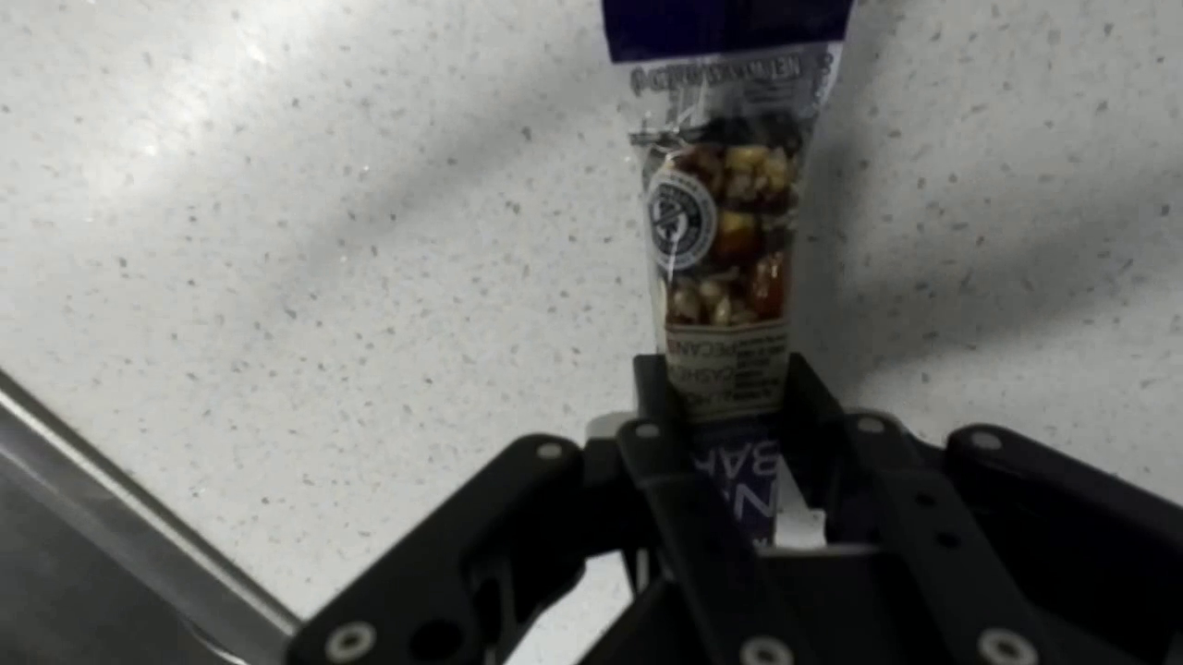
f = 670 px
Input: Suppose the image is a map with north at the top. Is the circular seal north of the wrapper?
a. no b. yes
Output: a
Input: Scrolling through this picture from its upper end, which of the wrapper or the circular seal do you come across first?
a. the circular seal b. the wrapper
Output: b
